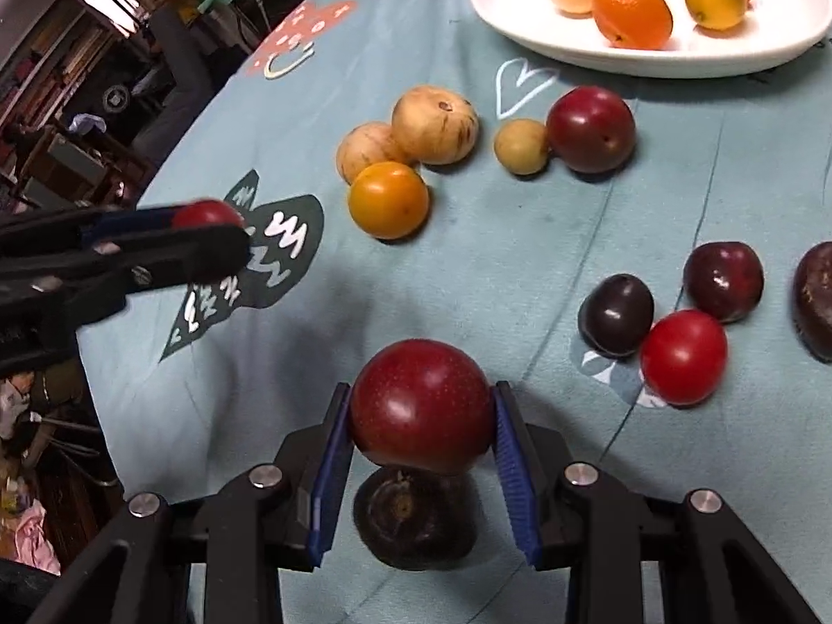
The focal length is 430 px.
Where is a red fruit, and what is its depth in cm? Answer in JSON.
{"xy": [421, 402], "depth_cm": 9.8}
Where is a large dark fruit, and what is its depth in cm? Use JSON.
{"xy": [413, 518], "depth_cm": 13.2}
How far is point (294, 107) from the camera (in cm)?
32.7
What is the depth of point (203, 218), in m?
0.13
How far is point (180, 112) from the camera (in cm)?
179.3
